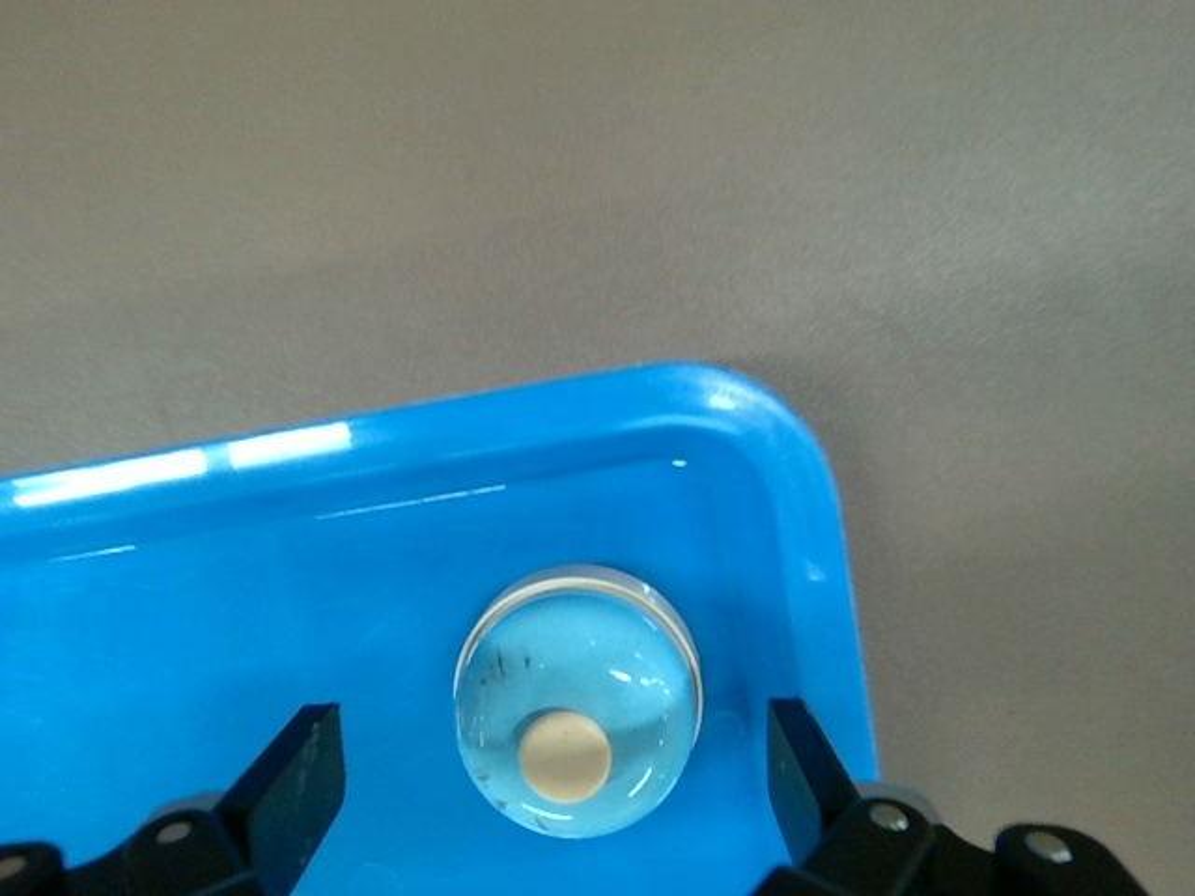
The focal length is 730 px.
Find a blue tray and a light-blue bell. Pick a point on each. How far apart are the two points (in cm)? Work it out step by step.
Blue tray: pixel (562, 400), depth ≈ 16.1 cm
Light-blue bell: pixel (576, 700), depth ≈ 15.7 cm
Offset in the image plane ≈ 6.6 cm
Depth offset = 16.1 - 15.7 = 0.4 cm
Total distance = sqrt(offset in the image plane^2 + depth offset^2) = sqrt(6.6^2 + 0.4^2) = 6.6 cm
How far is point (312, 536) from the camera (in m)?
0.197
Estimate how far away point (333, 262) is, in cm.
19.3
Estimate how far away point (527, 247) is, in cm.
18.9
